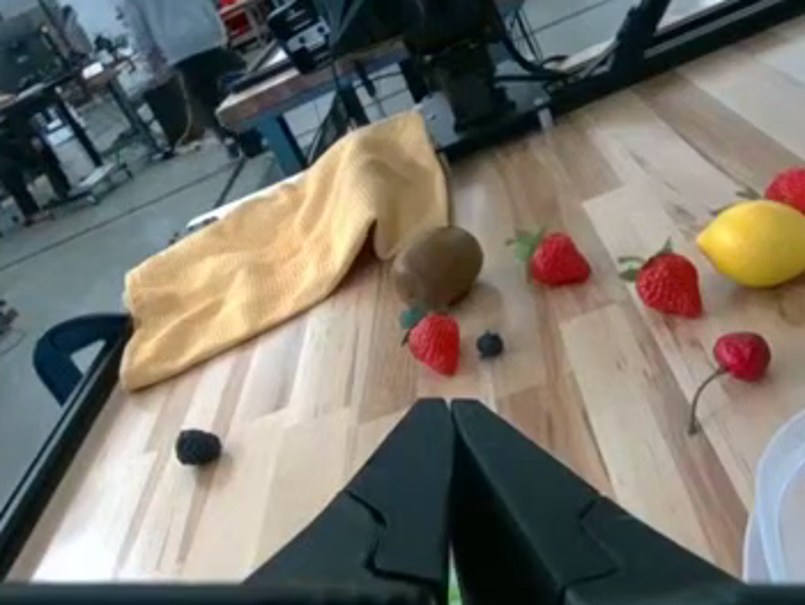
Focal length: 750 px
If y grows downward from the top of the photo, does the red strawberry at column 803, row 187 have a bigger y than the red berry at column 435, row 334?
No.

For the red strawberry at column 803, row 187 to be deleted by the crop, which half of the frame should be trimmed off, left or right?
Right.

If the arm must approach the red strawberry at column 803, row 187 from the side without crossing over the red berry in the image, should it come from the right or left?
Right.

